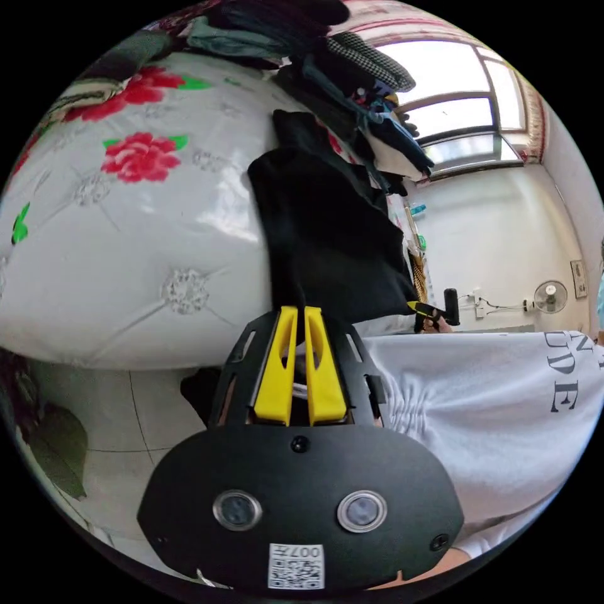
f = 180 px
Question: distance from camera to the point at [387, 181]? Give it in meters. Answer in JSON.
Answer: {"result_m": 0.766}

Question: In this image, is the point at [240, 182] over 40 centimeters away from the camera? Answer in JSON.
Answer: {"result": false}

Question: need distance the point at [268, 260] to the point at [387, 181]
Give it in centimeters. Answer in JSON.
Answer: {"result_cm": 99.6}

